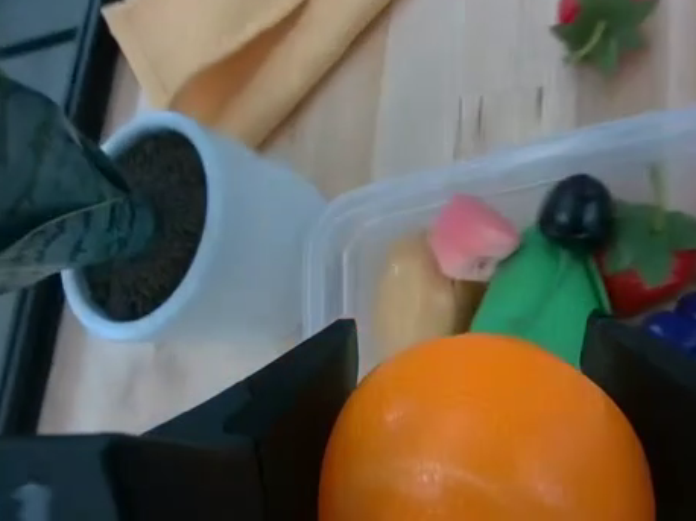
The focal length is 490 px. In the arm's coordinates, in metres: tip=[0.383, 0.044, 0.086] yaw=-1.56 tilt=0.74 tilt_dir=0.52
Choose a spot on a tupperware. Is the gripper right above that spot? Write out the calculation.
Tupperware: pixel (386, 216)
Spot straight below the gripper: (546, 363)
Offset right in the image ≈ -0.045 m
Offset up in the image ≈ 0.050 m
Image right, in the arm's axes = (cos(yaw), sin(yaw)) = (cos(-1.56), sin(-1.56)) = (0.011, -1.000)
Image up, in the arm's axes = (-sin(yaw), cos(yaw)) = (1.000, 0.011)
Move = offset right * image right + offset up * image up = -0.045 * (0.011, -1.000) + 0.050 * (1.000, 0.011) = (0.050, 0.046) m
Target = tip + move = (0.383, 0.044) + (0.050, 0.046) = (0.433, 0.090) m
Length of the move = sqrt(0.050^2 + 0.046^2) = 0.068 m
Lined up (within 0.02 m)? 0.068 >= 0.02, so no
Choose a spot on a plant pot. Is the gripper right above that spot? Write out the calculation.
Plant pot: pixel (189, 225)
Spot straight below the gripper: (546, 363)
Offset right in the image ≈ -0.117 m
Offset up in the image ≈ 0.050 m
Image right, in the arm's axes = (cos(yaw), sin(yaw)) = (cos(-1.56), sin(-1.56)) = (0.011, -1.000)
Image up, in the arm's axes = (-sin(yaw), cos(yaw)) = (1.000, 0.011)
Move = offset right * image right + offset up * image up = -0.117 * (0.011, -1.000) + 0.050 * (1.000, 0.011) = (0.049, 0.118) m
Target = tip + move = (0.383, 0.044) + (0.049, 0.118) = (0.432, 0.162) m
Length of the move = sqrt(0.049^2 + 0.118^2) = 0.128 m
Lined up (within 0.02 m)? 0.128 >= 0.02, so no
